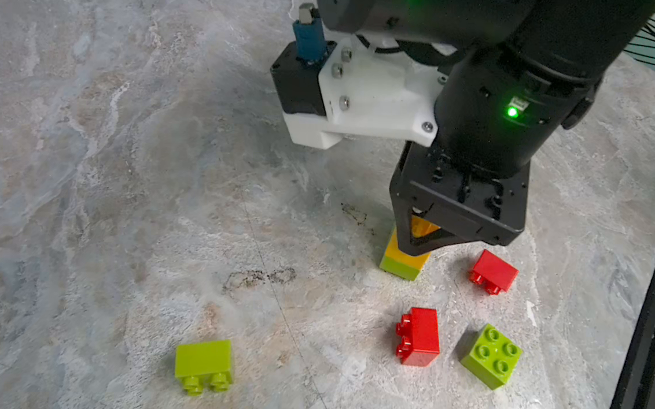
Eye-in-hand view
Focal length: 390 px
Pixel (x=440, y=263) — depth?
roughly 33.2 centimeters
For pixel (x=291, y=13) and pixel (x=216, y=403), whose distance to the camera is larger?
pixel (x=291, y=13)
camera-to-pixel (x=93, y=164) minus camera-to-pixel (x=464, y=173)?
roughly 14.7 centimeters
